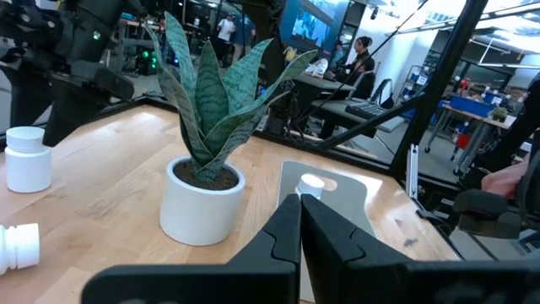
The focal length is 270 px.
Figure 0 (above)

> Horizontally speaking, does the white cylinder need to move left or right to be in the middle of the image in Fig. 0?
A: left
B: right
B
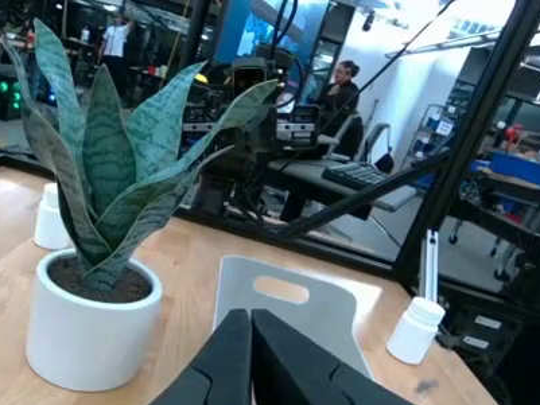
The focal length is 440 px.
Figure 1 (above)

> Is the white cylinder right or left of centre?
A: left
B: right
B
